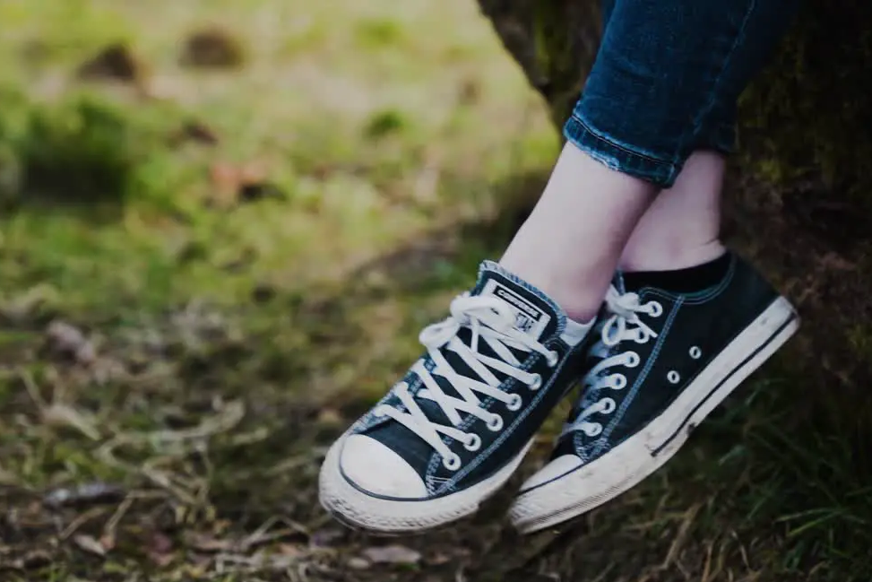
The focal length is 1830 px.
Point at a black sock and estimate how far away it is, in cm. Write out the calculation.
Position in the image: (680, 277)
Edge pixels: (625, 285), (727, 270)
Span in the image = √((727 - 625)² + (285 - 270)²) = 103 px
Physical span ≈ 7.4 cm
Depth = focal length × physical span / span in the image = 1830 × 7.4 / 103 = 131.5 cm
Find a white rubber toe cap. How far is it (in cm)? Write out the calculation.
Position in the image: (380, 469)
Edge pixels: (341, 447), (426, 495)
Span in the image = √((426 - 341)² + (495 - 447)²) = 98 px
Physical span ≈ 6.6 cm
Depth = focal length × physical span / span in the image = 1830 × 6.6 / 98 = 123.2 cm
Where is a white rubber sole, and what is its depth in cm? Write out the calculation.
Position in the image: (659, 431)
Edge pixels: (523, 532), (796, 316)
Span in the image = √((796 - 523)² + (532 - 316)²) = 348 px
Physical span ≈ 24.5 cm
Depth = focal length × physical span / span in the image = 1830 × 24.5 / 348 = 128.8 cm
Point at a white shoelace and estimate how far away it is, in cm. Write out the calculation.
Position in the image: (467, 386)
Edge pixels: (423, 439), (511, 308)
Span in the image = √((511 - 423)² + (439 - 308)²) = 158 px
Physical span ≈ 11.0 cm
Depth = focal length × physical span / span in the image = 1830 × 11.0 / 158 = 127.4 cm
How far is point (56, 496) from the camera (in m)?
1.58
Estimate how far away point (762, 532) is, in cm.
139.1
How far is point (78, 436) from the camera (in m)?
1.70
